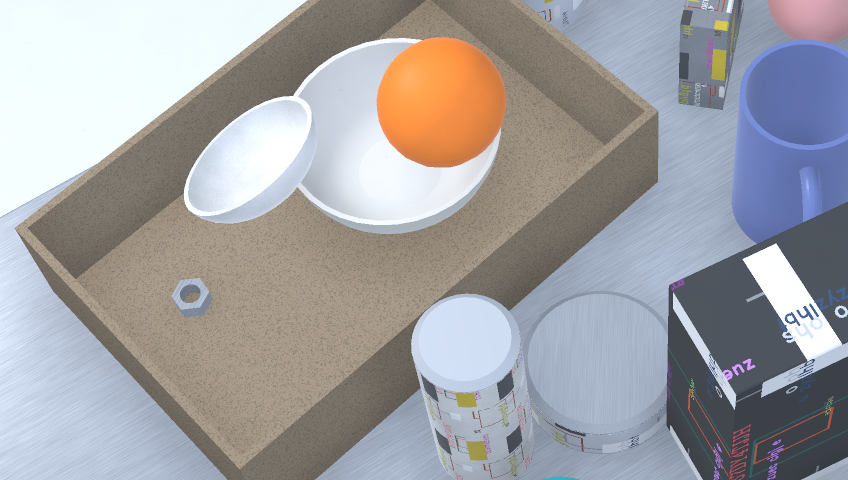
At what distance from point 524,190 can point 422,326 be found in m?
0.206

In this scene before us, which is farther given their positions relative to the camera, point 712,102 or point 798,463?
point 712,102

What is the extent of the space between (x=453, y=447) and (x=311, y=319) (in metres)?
0.145

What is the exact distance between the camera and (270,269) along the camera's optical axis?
106.1 centimetres

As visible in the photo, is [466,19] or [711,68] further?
[466,19]

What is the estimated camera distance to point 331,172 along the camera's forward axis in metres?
1.077

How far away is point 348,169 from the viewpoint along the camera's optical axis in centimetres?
108.3

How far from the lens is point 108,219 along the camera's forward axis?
1.057m

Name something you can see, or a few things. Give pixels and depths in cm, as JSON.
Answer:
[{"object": "bowl", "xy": [253, 162], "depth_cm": 104.5}, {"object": "box", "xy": [707, 50], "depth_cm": 103.5}]

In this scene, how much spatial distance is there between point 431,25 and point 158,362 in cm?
27.3

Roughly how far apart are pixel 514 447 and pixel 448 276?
137 mm

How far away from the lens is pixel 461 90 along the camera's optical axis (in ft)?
3.234

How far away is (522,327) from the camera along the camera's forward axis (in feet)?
3.375

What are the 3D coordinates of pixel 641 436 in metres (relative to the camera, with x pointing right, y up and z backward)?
(0.116, -0.105, -0.974)

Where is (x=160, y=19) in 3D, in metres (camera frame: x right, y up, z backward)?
(-0.340, 0.285, -2.359)

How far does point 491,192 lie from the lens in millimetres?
1071

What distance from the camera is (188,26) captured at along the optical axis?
234.8cm

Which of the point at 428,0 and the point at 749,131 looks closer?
the point at 749,131
